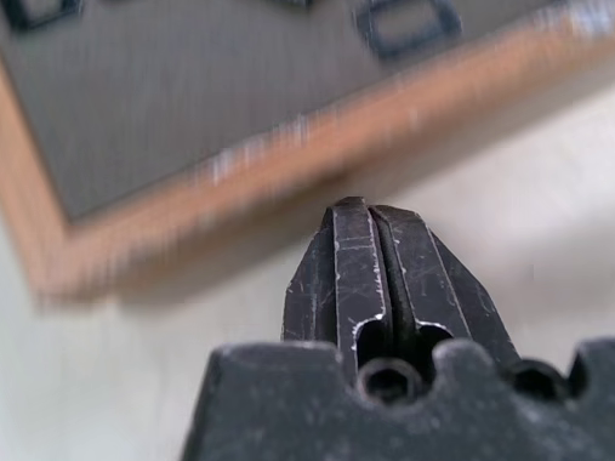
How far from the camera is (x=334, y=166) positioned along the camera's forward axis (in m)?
0.100

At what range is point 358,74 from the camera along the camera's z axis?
0.105 meters

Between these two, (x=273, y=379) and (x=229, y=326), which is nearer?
(x=273, y=379)

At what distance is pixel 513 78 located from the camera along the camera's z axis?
103 mm

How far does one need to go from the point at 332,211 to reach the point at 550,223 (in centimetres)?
6.1

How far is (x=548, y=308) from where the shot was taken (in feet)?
0.360

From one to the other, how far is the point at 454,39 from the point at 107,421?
4.62 inches

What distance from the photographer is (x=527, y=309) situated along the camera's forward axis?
11.0cm

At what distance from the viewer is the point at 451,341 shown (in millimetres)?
61

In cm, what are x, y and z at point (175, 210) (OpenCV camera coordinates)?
(-2.6, -0.4, 9.5)

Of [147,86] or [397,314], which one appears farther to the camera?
[147,86]

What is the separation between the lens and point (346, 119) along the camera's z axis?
9.9 cm

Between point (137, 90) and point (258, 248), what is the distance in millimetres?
45

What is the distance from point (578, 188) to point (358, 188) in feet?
0.189

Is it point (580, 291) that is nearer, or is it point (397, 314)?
point (397, 314)

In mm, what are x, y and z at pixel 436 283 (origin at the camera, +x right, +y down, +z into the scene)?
(19, 8, 69)

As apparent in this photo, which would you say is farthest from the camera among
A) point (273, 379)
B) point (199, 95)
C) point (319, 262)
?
point (199, 95)

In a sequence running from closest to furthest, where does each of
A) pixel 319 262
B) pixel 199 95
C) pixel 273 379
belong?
pixel 273 379 < pixel 319 262 < pixel 199 95

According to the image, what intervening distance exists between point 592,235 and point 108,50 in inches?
4.84

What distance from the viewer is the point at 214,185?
95 millimetres

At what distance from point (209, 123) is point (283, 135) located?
1.7 cm

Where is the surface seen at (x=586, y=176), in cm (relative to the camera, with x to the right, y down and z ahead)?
(7.2, -1.4, 11.9)

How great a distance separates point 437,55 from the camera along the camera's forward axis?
10.5 centimetres
